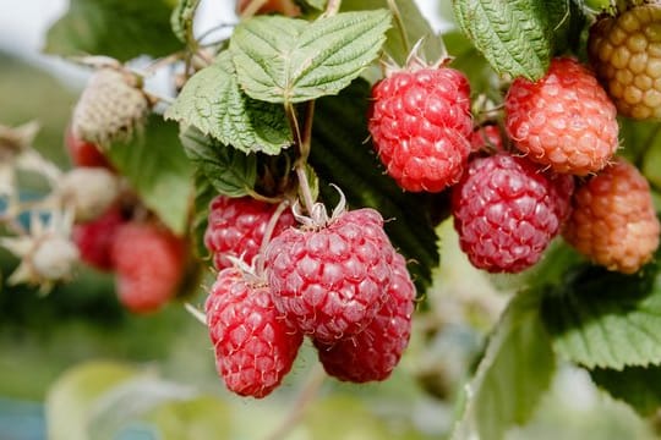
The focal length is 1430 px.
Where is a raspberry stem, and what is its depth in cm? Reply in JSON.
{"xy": [268, 236], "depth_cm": 24.3}
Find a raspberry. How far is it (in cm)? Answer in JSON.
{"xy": [332, 274], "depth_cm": 22.7}
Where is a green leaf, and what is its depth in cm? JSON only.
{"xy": [371, 177], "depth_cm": 26.3}
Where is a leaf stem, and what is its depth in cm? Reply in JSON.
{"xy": [302, 149], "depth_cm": 24.3}
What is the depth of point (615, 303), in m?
0.296
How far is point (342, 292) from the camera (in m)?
0.226
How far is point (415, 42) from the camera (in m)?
0.266
